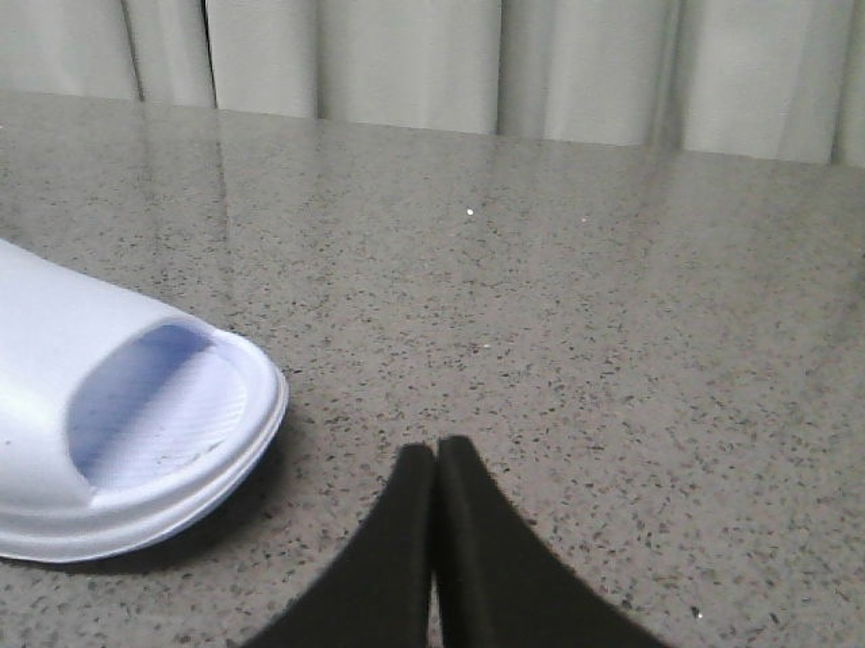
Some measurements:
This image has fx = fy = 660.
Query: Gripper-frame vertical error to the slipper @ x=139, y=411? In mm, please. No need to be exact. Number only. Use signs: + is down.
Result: 30
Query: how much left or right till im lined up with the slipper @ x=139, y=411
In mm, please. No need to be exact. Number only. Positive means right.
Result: -91
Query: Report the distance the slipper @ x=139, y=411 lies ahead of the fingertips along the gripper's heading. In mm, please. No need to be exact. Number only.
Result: 83
